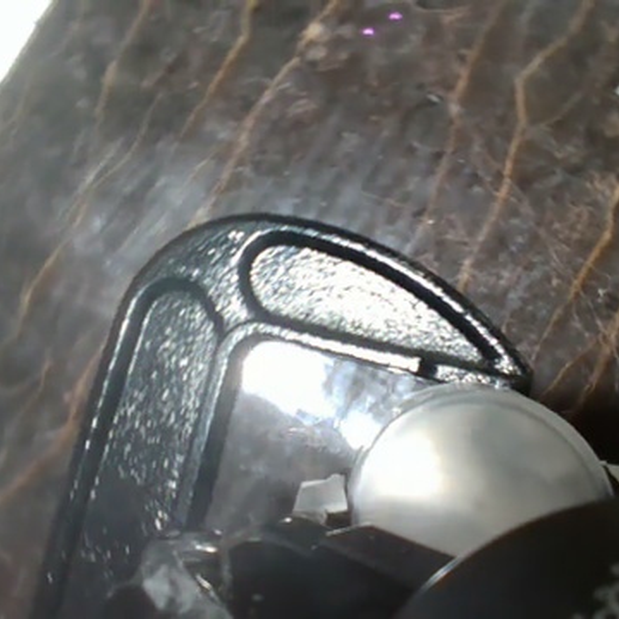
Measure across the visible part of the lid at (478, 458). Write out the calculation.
Actual span ≈ 5.7 cm
Opposite edges: (350, 511), (564, 424)
Span in the image = √((564 - 350)² + (511 - 424)²) = 231 px
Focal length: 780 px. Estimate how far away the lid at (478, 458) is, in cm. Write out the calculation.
Depth = focal length × actual span / span in the image = 780 × 5.7 / 231 = 19.2 cm
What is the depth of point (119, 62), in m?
0.283
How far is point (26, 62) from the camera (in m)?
0.285
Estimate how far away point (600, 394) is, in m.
0.265
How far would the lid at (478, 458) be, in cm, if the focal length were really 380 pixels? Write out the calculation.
Depth = focal length × actual span / span in the image = 380 × 5.7 / 231 = 9.4 cm
